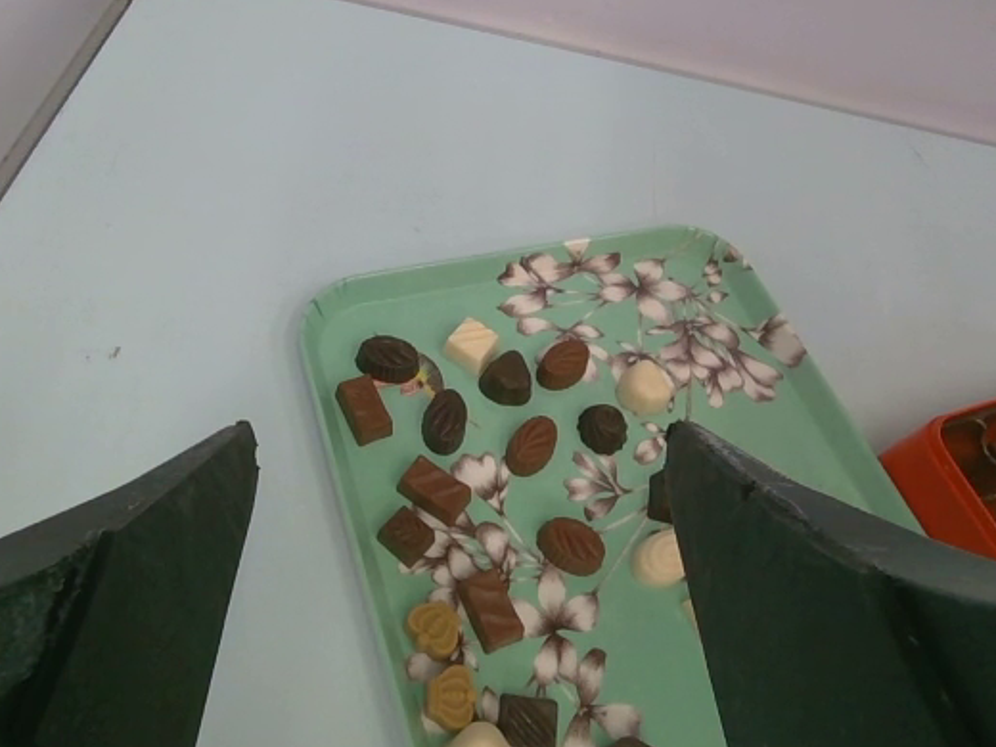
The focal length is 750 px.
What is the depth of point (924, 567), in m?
0.08
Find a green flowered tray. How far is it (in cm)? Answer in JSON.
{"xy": [667, 297], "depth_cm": 49.9}
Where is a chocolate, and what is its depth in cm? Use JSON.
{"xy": [497, 625], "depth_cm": 34.9}
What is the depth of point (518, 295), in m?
0.48
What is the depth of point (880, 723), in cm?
7.3
